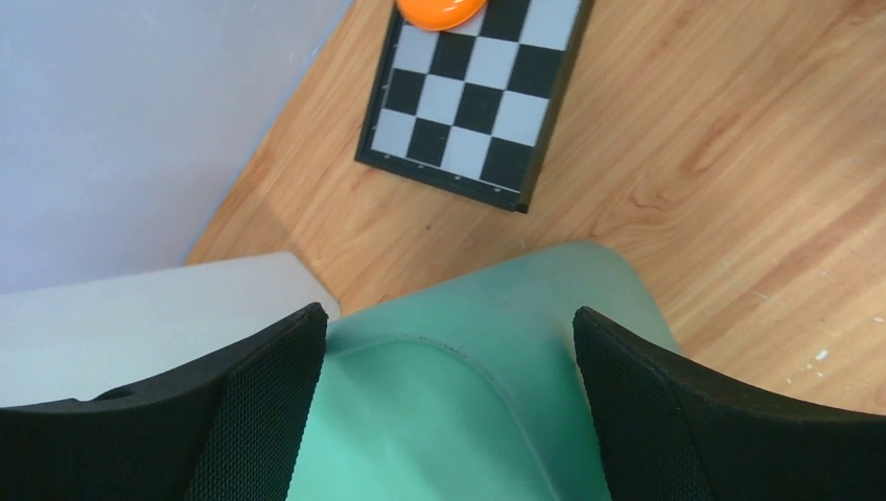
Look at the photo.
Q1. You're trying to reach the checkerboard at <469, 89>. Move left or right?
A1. right

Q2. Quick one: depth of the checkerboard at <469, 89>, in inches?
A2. about 14.0 inches

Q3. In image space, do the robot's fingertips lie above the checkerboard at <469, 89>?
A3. no

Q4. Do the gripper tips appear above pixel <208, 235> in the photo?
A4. no

